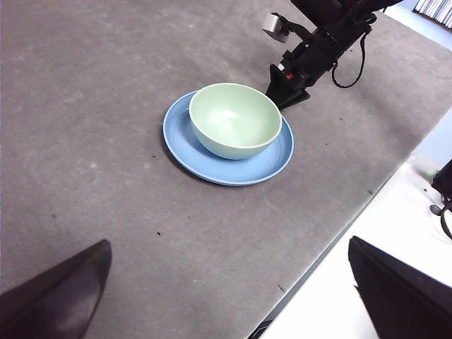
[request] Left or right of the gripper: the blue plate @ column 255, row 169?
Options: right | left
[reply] right
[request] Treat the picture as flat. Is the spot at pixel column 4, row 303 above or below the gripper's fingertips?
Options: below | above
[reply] below
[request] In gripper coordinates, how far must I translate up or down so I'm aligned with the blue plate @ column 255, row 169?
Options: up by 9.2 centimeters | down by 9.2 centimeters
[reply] down by 9.2 centimeters
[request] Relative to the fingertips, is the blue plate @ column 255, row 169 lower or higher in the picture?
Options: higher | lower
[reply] higher
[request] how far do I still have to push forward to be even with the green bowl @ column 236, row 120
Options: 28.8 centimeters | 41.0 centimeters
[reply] 41.0 centimeters
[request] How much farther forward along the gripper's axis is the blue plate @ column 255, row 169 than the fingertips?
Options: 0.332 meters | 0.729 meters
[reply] 0.332 meters
